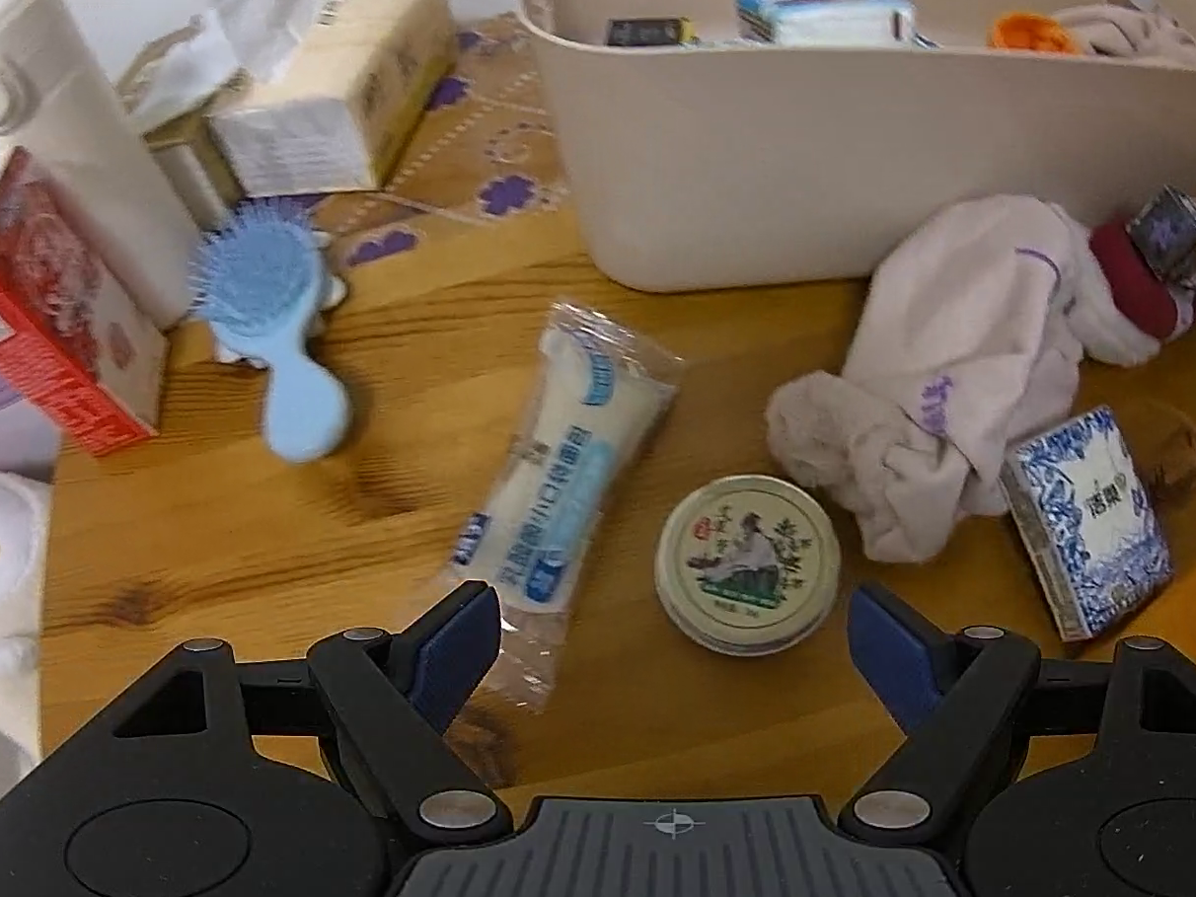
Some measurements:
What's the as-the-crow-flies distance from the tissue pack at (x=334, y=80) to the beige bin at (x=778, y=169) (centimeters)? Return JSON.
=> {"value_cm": 20.2}
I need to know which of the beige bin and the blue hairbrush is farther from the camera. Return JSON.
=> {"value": "blue hairbrush"}
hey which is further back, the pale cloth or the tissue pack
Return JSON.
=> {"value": "tissue pack"}
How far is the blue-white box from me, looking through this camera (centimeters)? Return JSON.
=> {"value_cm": 19.7}
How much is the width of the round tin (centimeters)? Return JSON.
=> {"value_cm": 5.3}
